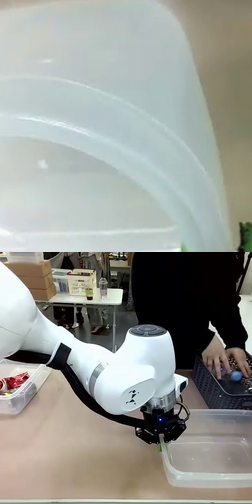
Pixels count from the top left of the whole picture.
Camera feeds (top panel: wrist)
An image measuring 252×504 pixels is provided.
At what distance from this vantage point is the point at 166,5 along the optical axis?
17.5 centimetres

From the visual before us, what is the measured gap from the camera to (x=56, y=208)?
0.839 ft

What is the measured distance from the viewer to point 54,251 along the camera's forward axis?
0.918 feet

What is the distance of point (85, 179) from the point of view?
0.234 meters

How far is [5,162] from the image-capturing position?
9.37 inches
